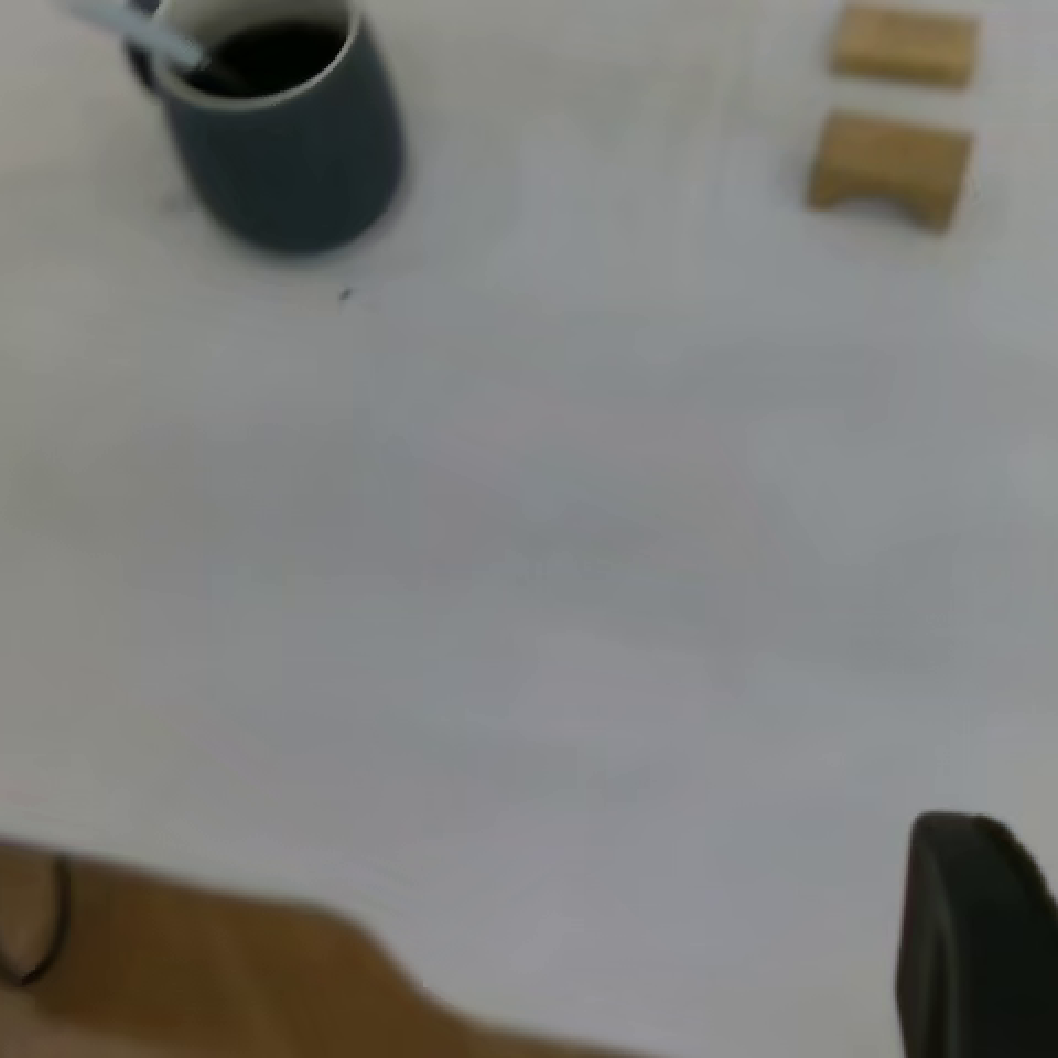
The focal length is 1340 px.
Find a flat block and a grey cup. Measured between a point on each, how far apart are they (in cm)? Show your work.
Flat block: at (907, 45), depth ≈ 59.8 cm
Grey cup: at (283, 128), depth ≈ 50.6 cm
Gap across the image ≈ 26.5 cm
Depth gap = 59.8 − 50.6 = 9.2 cm
Straight-line distance = √(gap across the image² + depth gap²) = √(26.5² + 9.2²) = 28.1 cm
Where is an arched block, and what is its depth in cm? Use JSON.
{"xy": [887, 170], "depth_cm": 54.9}
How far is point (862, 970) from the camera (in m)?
0.45
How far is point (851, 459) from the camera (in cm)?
52.6
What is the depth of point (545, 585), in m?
0.51
